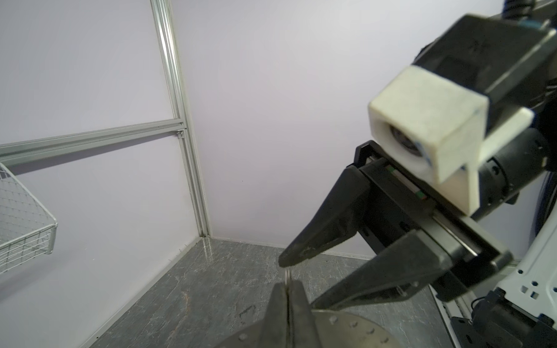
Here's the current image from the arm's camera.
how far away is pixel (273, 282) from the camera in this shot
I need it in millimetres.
559

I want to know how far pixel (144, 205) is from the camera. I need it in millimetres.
607

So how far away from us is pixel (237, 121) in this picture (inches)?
26.3

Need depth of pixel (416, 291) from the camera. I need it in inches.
4.7

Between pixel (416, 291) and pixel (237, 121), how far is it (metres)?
0.628

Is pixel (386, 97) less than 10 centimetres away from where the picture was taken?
Yep

